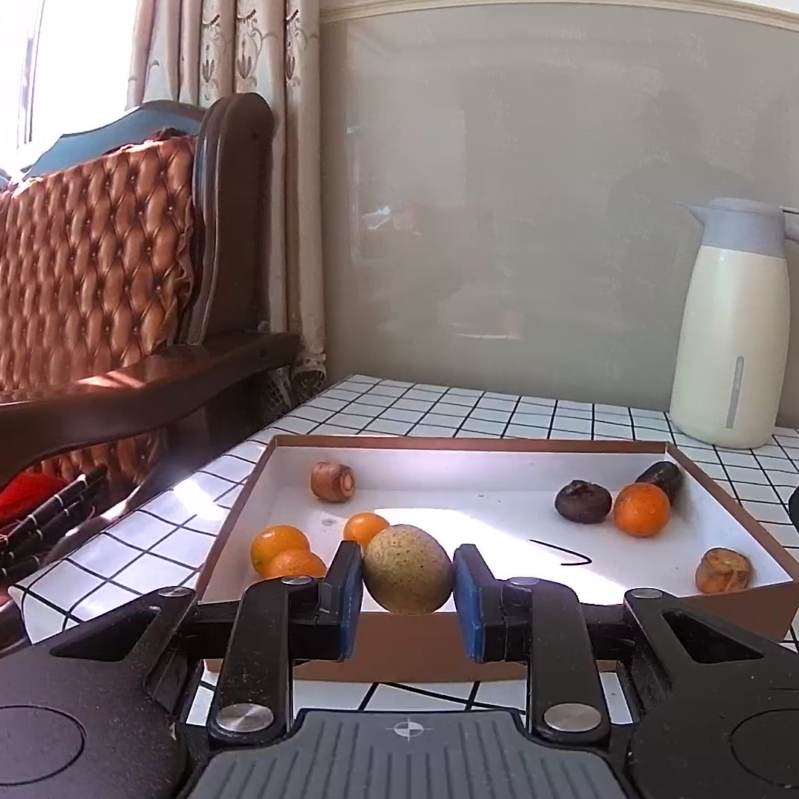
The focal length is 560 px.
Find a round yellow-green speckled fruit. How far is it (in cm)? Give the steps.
Location: (407, 568)
Edges: (408, 525), (408, 614)
Apparent span = 614 − 525 = 89 px
Real span ≈ 2.3 cm
Distance = focal length × real span / apparent span = 560 × 2.3 / 89 = 14.5 cm
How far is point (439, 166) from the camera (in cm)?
69.3
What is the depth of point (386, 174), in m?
0.719
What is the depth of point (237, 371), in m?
0.617
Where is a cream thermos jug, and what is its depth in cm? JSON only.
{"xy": [731, 359], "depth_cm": 51.7}
